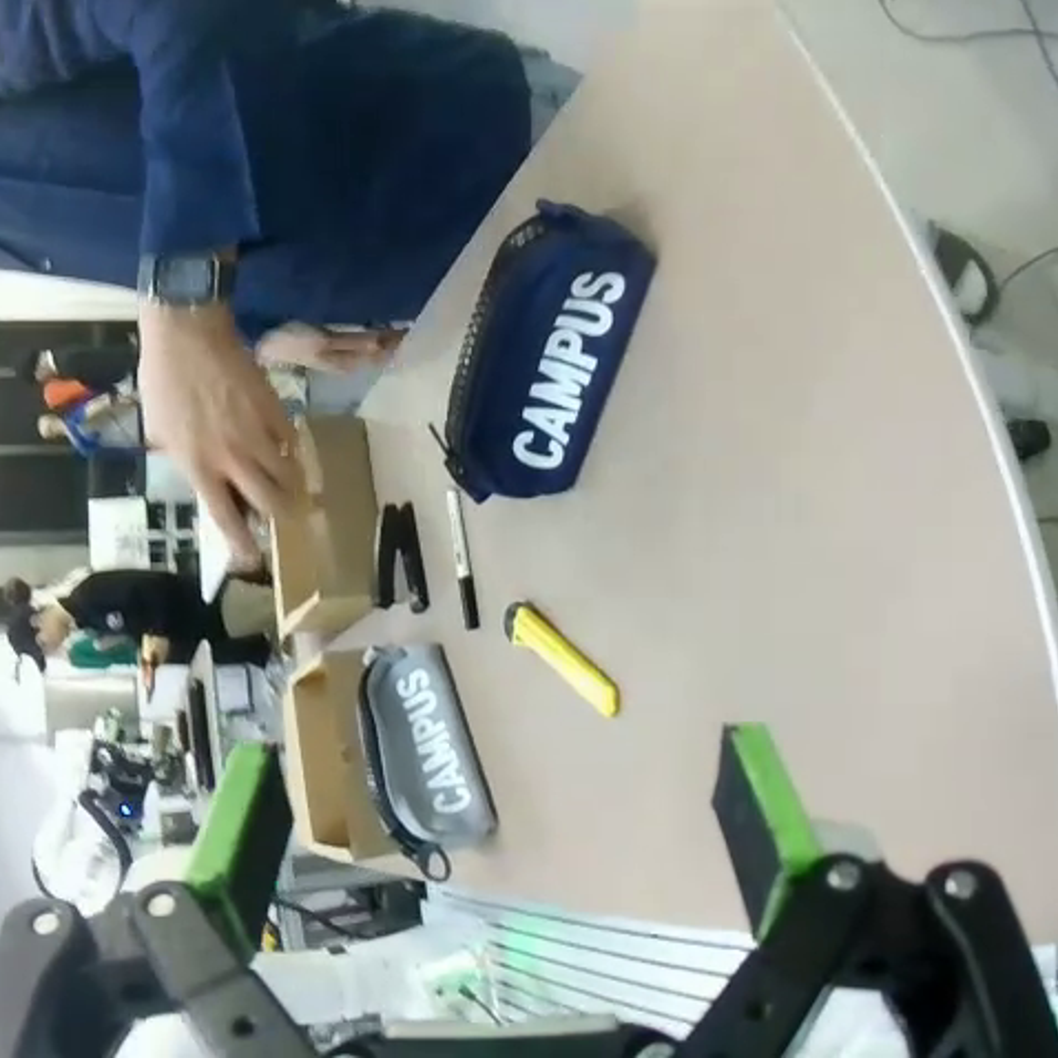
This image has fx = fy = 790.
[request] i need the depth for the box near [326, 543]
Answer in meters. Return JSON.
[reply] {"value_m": 0.921}
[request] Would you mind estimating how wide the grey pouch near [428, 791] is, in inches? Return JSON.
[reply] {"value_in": 4.2}
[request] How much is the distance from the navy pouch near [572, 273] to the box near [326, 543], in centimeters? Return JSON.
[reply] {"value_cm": 53.0}
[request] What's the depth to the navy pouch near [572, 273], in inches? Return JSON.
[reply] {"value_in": 18.6}
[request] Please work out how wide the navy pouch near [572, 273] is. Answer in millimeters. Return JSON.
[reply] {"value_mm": 104}
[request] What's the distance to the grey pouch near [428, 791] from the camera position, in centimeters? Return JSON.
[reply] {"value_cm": 71.3}
